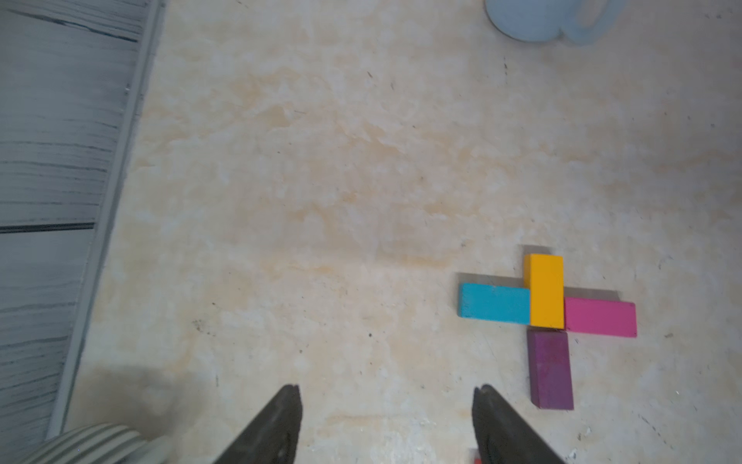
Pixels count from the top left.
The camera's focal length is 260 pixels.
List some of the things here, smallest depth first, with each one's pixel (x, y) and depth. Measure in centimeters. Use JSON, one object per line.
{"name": "purple block", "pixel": [550, 379], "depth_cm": 21.8}
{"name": "pink block", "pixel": [582, 315], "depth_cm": 22.5}
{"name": "blue block", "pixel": [502, 304], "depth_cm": 22.9}
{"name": "yellow block", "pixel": [543, 274], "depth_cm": 23.2}

